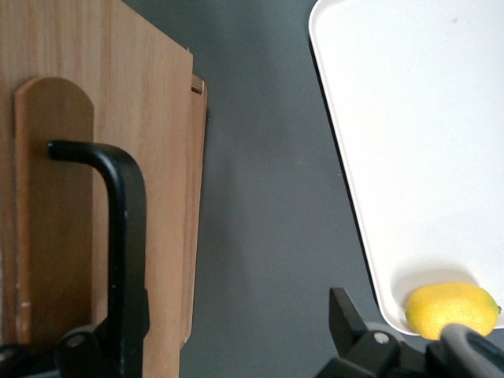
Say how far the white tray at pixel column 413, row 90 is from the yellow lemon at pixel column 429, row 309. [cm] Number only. 22.2
